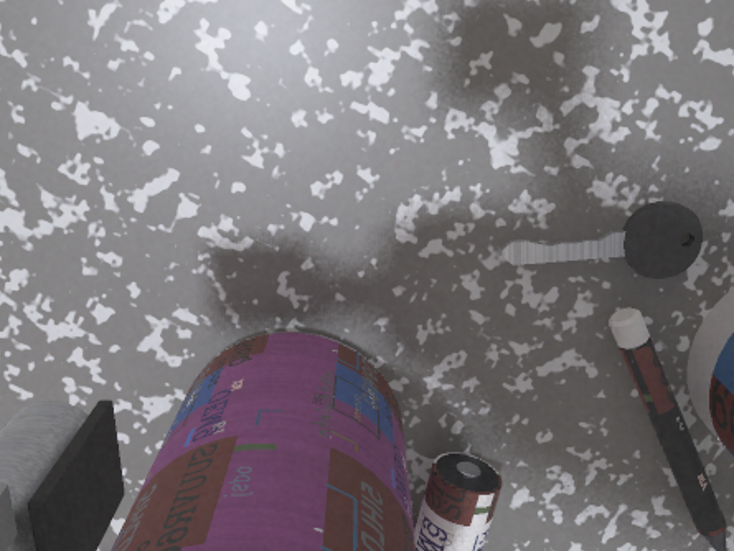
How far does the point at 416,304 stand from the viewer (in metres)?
0.21

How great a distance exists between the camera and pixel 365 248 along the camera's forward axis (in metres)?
0.21

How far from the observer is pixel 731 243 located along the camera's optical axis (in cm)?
20.8

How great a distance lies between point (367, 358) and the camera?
21.8cm

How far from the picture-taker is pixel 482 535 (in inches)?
8.50

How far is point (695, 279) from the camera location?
8.31 inches

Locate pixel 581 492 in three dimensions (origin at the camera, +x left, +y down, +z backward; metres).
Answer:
(-0.067, 0.068, -0.233)

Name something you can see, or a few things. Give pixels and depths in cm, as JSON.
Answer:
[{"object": "pen", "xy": [670, 426], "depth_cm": 21.5}, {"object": "key", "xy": [634, 243], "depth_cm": 20.4}, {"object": "battery", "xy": [452, 543], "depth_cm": 21.4}, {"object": "can", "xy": [268, 523], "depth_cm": 12.9}]

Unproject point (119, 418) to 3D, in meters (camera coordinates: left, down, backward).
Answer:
(0.075, 0.043, -0.224)

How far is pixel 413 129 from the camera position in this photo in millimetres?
197

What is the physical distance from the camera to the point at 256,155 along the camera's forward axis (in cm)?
19.9
